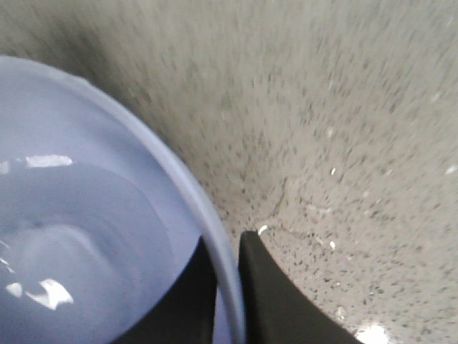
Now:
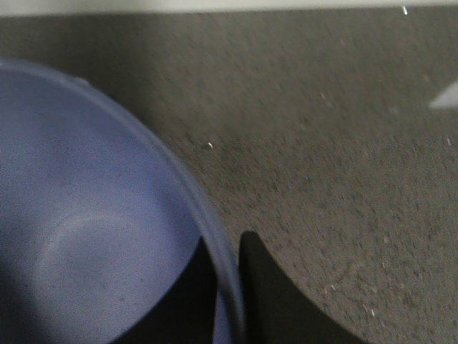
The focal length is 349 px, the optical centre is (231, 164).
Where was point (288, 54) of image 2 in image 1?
out of view
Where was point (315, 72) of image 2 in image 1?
out of view
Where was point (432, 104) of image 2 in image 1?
out of view
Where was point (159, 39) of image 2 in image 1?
out of view
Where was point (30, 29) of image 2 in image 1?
out of view
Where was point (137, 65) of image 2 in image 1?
out of view
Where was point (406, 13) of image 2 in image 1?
out of view
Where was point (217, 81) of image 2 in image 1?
out of view
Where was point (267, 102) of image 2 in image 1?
out of view
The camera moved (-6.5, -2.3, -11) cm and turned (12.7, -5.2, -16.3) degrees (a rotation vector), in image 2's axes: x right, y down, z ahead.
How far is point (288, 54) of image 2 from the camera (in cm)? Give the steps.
In image 1: out of view, so can't triangulate
Depth ≈ 36.7 cm
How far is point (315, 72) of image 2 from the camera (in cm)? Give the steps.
In image 1: out of view, so can't triangulate
Depth ≈ 35.9 cm
